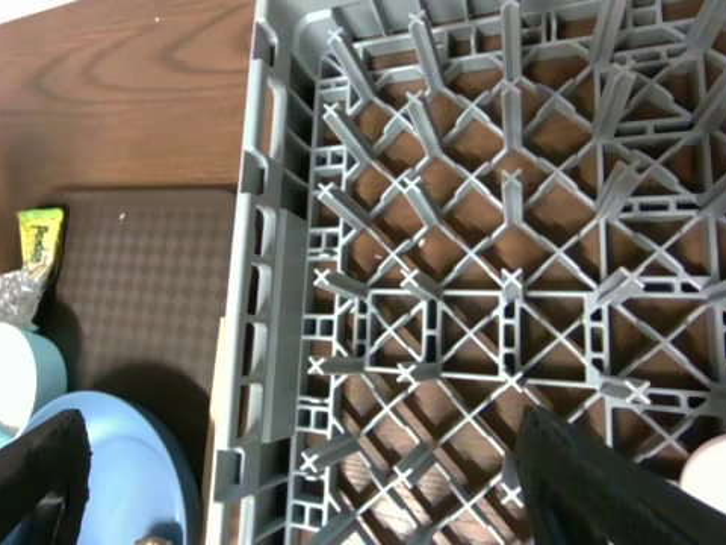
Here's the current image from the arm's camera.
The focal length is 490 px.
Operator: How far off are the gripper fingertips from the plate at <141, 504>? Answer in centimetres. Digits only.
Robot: 38.5
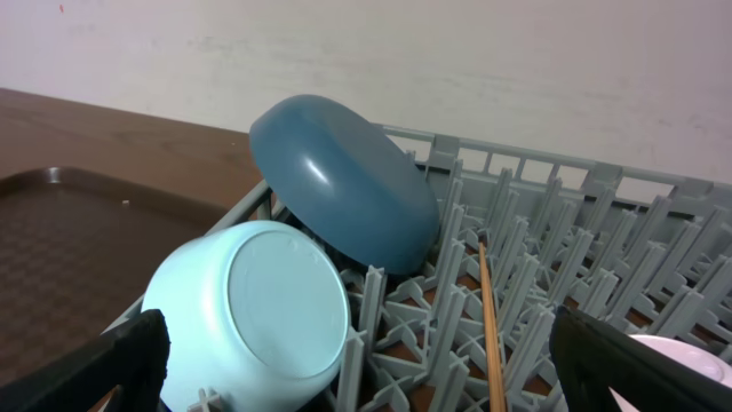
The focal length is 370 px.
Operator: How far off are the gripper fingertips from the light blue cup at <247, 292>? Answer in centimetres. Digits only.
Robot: 10.4
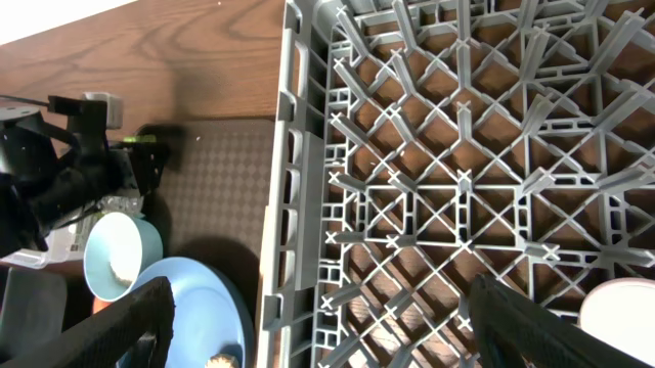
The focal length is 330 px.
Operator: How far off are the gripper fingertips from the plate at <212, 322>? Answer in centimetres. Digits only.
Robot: 38.1
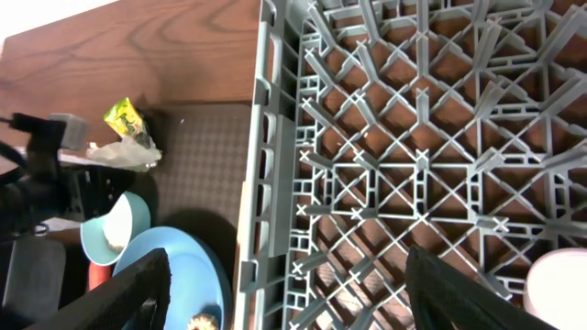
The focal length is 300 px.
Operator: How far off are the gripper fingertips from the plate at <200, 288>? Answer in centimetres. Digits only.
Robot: 37.3
